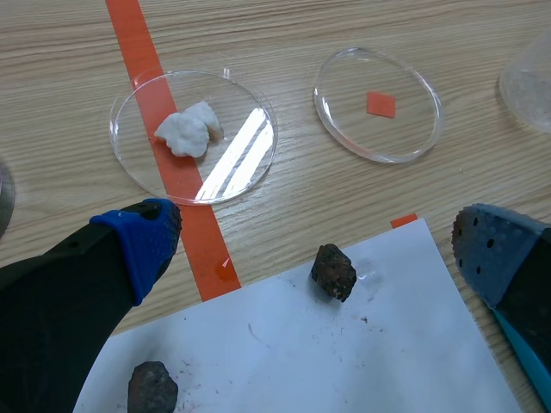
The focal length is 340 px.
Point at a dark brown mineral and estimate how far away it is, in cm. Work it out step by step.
Position in the image: (333, 271)
Opposite edges: (316, 255), (351, 289)
Size in pixels = sqrt((351 - 316)^2 + (289 - 255)^2) = 49 px
Actual size ≈ 2.4 cm
Depth = focal length * actual size / size in pixels = 340 * 2.4 / 49 = 16.7 cm
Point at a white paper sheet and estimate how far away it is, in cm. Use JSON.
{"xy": [272, 346], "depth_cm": 16.2}
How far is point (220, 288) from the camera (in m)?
0.167
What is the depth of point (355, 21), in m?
0.264
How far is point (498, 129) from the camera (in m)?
0.254
